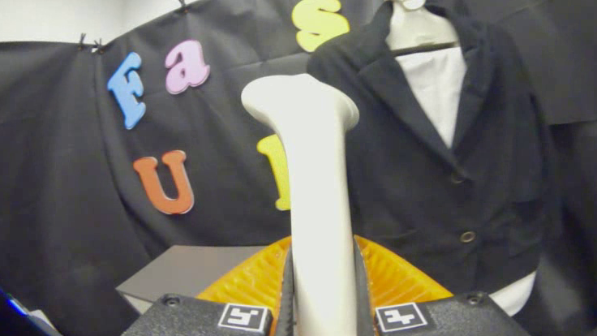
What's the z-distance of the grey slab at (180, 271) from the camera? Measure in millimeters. 594 millimeters
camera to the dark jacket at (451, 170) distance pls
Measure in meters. 0.349 meters
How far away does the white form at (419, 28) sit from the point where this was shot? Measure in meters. 0.355 meters
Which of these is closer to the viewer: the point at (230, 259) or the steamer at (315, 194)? the steamer at (315, 194)
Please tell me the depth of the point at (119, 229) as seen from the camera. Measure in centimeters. 96.9 centimeters
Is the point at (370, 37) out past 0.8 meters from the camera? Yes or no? no
